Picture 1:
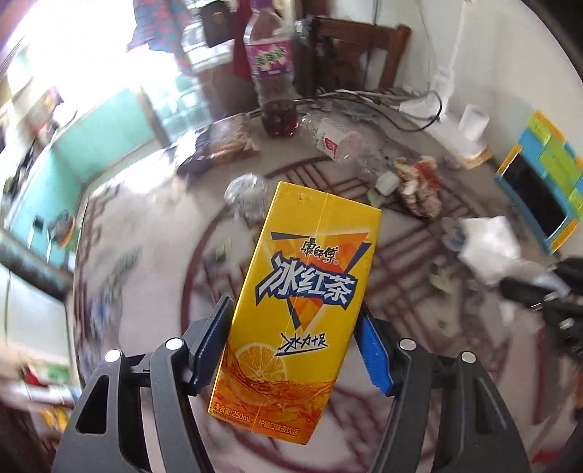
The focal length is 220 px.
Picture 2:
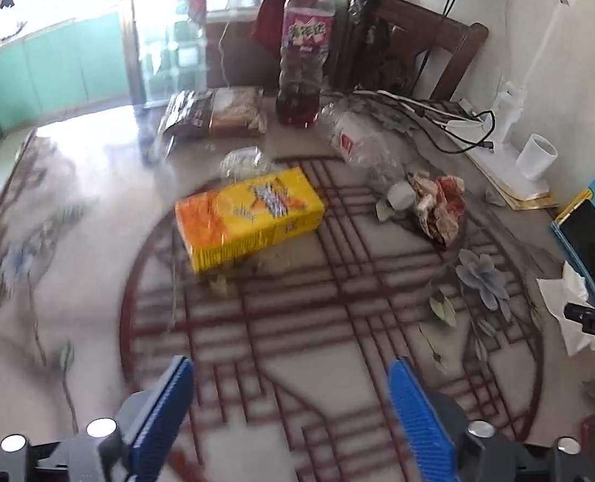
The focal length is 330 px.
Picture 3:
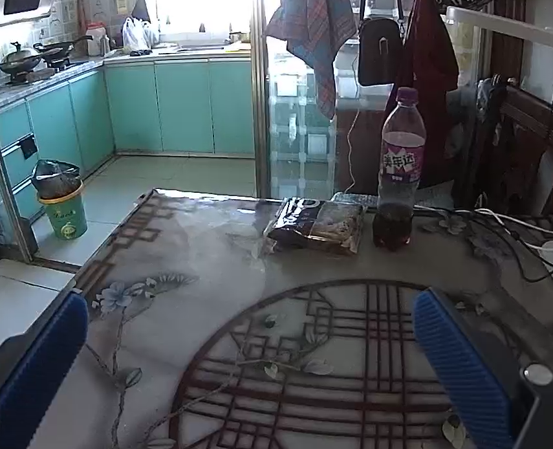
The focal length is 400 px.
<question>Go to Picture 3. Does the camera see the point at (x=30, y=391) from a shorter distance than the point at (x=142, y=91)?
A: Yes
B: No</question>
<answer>A</answer>
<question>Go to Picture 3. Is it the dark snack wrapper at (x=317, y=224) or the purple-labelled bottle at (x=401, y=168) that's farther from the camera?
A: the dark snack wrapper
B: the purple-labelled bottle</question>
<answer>A</answer>
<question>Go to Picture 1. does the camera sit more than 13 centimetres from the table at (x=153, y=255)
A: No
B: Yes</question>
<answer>B</answer>
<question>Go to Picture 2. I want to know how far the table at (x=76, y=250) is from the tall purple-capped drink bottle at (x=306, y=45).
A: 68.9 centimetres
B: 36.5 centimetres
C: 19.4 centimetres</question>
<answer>B</answer>
